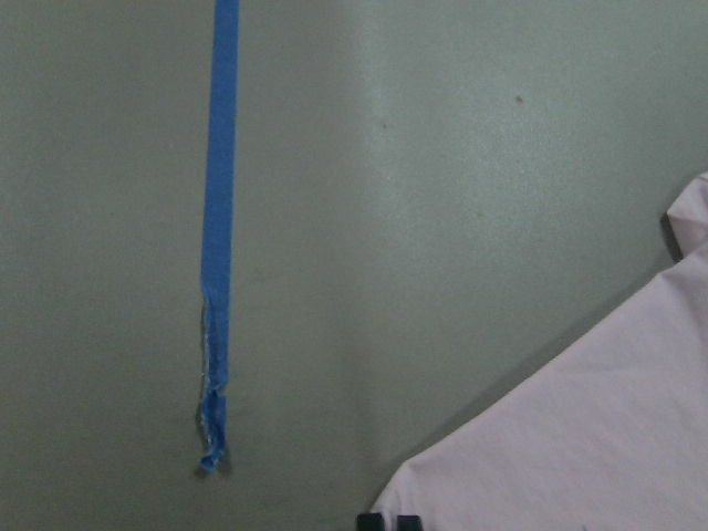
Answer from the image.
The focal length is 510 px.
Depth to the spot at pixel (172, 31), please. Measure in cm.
20

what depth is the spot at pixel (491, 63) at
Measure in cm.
22

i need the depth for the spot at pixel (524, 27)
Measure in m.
0.23

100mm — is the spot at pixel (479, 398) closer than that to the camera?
no

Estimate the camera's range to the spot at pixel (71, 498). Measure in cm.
15

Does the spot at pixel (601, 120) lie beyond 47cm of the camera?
no

